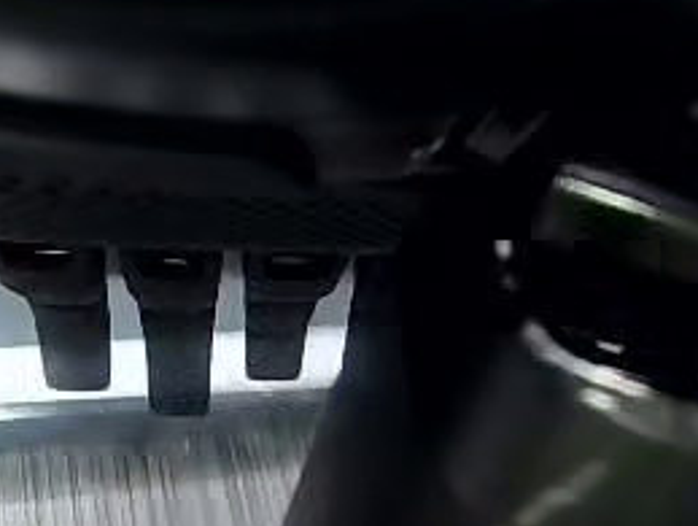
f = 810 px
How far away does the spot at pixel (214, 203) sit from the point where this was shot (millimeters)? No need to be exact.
Around 72mm
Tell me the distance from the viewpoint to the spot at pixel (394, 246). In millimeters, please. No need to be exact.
Around 74mm
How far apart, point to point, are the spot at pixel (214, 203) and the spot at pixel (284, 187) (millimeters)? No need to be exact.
Around 7mm
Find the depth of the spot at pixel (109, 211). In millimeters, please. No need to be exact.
Around 73mm
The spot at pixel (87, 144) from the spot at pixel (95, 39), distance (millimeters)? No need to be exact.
Around 10mm
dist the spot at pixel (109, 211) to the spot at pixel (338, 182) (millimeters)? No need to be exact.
Around 21mm
